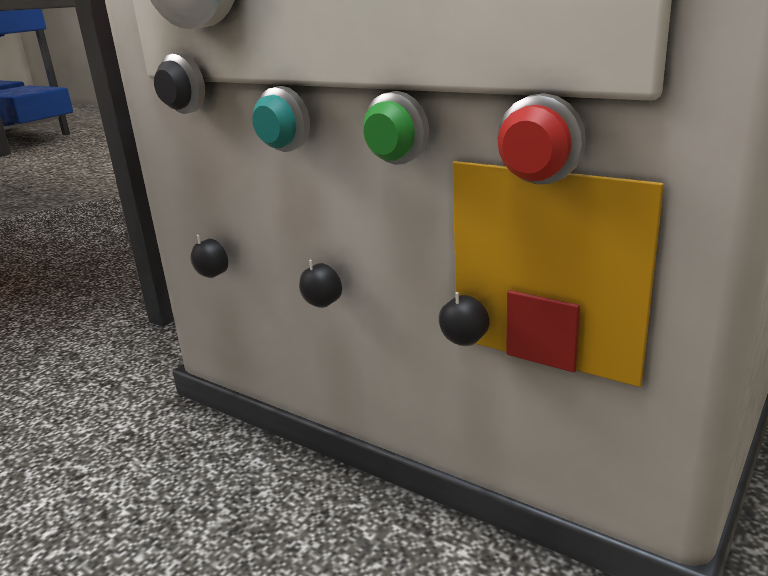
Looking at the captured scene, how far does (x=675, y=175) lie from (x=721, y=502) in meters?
0.406

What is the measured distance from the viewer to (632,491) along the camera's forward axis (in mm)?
849

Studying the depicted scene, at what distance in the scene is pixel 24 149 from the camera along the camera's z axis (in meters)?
3.701

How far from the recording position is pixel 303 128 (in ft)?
2.886

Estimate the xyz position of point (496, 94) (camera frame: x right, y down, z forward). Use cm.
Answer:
(12.3, -21.2, 75.2)

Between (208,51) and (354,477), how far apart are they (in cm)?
69.0

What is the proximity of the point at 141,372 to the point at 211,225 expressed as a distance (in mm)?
509

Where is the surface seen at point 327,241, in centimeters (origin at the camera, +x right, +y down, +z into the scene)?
(-8.1, -6.7, 98.6)

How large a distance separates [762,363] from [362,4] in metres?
0.683

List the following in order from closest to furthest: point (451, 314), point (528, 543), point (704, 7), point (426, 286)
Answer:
1. point (704, 7)
2. point (451, 314)
3. point (426, 286)
4. point (528, 543)

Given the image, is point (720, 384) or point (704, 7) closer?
point (704, 7)

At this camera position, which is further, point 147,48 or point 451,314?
point 147,48

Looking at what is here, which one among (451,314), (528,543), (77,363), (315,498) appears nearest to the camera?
(451,314)

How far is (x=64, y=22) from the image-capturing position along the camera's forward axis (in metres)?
4.820

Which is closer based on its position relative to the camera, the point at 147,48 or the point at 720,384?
the point at 720,384

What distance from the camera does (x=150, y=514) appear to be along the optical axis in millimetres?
1075

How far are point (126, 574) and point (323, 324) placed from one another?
45.0cm

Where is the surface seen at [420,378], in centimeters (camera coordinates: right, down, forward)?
(5.2, 13.0, 98.4)

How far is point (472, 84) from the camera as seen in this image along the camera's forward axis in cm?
74.5

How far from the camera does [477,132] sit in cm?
78.3

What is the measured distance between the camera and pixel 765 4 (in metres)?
0.581

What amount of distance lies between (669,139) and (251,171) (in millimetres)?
594

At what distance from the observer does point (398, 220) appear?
0.897m
